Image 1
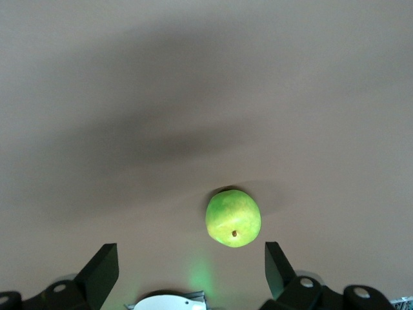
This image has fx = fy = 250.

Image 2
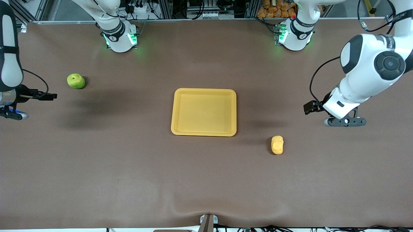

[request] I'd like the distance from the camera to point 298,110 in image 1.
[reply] 32.7 cm.
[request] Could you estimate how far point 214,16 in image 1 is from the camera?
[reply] 26.2 cm.
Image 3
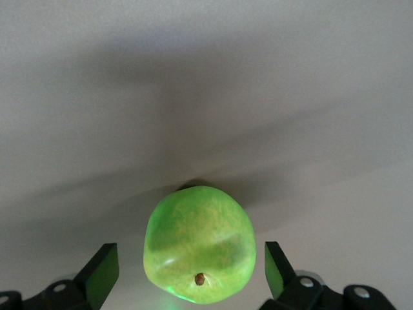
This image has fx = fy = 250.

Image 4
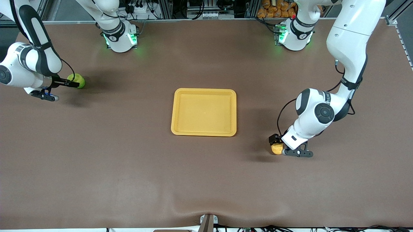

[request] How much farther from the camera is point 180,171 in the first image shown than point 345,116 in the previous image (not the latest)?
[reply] 18.8 cm.
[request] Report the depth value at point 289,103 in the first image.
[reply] 32.1 cm.
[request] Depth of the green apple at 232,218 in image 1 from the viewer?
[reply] 34.7 cm.
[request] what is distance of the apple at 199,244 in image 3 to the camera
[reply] 15.9 cm.
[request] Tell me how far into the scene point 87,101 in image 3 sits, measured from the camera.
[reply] 16.4 cm.
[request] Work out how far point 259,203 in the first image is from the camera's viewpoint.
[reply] 41.6 cm.
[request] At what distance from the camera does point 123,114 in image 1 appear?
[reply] 31.8 cm.
